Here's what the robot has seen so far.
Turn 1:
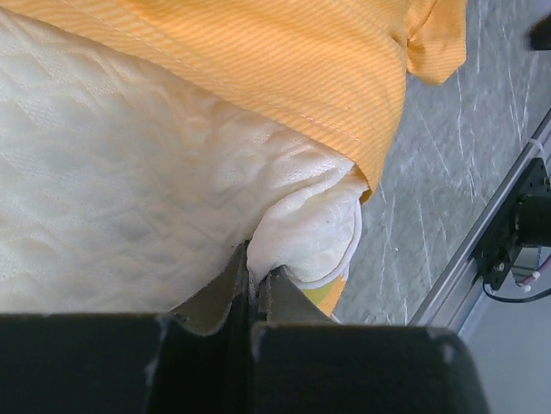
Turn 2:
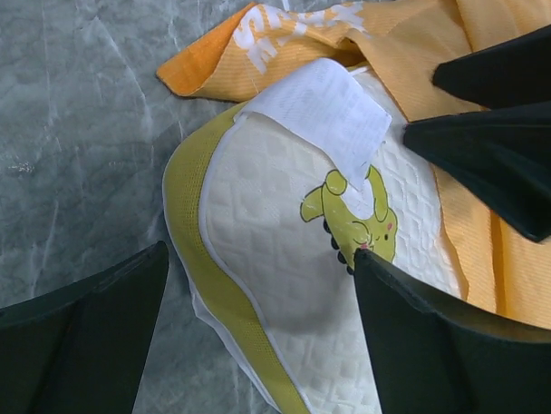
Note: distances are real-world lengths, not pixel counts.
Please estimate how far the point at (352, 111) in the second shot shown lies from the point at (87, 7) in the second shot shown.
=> approximately 5.6 inches
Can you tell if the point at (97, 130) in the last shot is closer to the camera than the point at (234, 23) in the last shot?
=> yes
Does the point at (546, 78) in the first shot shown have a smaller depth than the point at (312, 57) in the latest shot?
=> no
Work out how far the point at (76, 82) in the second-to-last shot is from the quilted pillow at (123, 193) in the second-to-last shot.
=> approximately 2.0 inches
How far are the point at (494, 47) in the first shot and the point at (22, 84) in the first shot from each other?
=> approximately 19.3 inches
